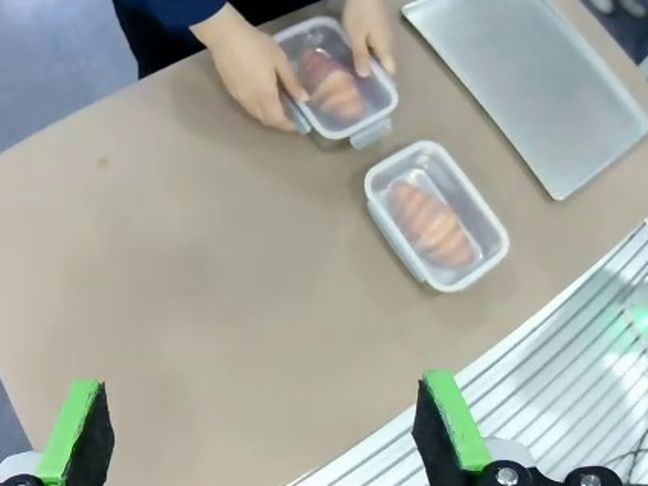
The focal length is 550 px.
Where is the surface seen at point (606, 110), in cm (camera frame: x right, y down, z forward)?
(50.6, -23.1, 88.1)

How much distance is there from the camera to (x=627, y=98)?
0.89 metres

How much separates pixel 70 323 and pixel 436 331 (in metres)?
0.48

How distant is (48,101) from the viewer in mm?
1727

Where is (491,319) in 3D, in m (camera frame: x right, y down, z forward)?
(0.230, 0.103, 0.730)

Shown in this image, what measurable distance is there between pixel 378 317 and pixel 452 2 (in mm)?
582

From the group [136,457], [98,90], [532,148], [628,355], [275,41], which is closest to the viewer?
[136,457]

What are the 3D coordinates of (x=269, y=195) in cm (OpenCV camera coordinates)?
(-7.4, -6.4, 74.4)

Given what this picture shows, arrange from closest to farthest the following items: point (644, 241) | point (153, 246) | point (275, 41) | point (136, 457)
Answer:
point (136, 457) → point (153, 246) → point (275, 41) → point (644, 241)

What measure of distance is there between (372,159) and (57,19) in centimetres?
169.6

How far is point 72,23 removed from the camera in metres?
1.84

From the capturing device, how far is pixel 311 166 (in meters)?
0.77

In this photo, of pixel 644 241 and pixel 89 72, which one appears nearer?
pixel 644 241

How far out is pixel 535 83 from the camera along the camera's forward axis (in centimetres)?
87.5

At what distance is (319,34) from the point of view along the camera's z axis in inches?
31.46

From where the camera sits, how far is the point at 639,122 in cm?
88.3

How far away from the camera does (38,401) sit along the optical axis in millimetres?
614

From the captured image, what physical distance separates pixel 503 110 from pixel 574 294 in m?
0.34

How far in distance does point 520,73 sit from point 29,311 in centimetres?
84.6

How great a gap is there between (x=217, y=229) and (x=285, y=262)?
101 mm

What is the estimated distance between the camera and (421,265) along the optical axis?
686 mm

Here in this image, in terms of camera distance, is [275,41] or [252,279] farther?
[275,41]
